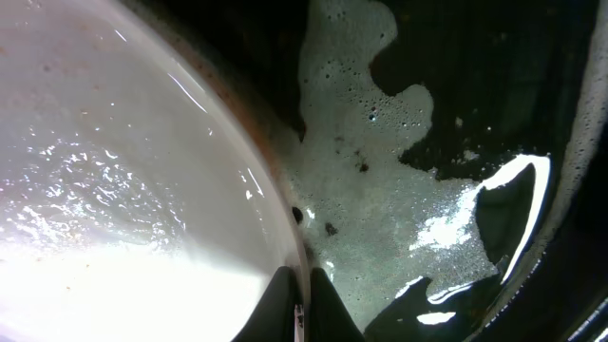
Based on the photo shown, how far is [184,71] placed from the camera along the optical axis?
7.9 cm

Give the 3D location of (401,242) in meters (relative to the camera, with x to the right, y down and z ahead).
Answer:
(0.031, 0.022, 0.094)

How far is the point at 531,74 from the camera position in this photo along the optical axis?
0.227ft

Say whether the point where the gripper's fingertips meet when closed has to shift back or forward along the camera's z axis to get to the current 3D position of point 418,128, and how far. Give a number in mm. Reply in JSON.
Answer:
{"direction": "back", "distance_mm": 17}

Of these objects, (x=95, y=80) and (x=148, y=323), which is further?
(x=148, y=323)

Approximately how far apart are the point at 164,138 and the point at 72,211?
45mm

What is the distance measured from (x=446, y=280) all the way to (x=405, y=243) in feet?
0.071

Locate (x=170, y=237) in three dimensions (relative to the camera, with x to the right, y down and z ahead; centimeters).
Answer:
(-4.3, 2.2, 10.2)

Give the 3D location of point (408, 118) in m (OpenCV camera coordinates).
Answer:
(0.027, -0.013, 0.076)

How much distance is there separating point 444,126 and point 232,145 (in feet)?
0.184

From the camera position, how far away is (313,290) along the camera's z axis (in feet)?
0.249

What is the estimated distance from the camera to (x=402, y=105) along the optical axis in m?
0.075

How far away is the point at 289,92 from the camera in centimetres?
7.9

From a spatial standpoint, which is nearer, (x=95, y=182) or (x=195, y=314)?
(x=95, y=182)

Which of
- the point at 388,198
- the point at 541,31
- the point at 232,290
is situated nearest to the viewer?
the point at 541,31

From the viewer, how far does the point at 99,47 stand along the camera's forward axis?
0.077m

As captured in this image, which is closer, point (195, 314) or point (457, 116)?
point (457, 116)

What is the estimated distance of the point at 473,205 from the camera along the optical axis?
0.088 m

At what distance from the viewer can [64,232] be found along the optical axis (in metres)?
0.104

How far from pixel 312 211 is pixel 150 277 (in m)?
0.065

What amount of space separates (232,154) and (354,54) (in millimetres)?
42

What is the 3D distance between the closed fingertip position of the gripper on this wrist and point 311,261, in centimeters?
0.9

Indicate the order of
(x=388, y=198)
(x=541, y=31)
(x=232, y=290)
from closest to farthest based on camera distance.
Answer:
(x=541, y=31), (x=388, y=198), (x=232, y=290)

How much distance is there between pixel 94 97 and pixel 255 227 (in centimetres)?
5.8

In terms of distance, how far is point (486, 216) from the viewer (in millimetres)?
90

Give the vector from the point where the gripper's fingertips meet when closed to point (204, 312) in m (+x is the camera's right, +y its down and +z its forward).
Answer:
(-0.036, 0.018, 0.020)

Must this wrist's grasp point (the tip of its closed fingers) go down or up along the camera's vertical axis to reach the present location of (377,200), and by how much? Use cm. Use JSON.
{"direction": "up", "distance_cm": 2.6}
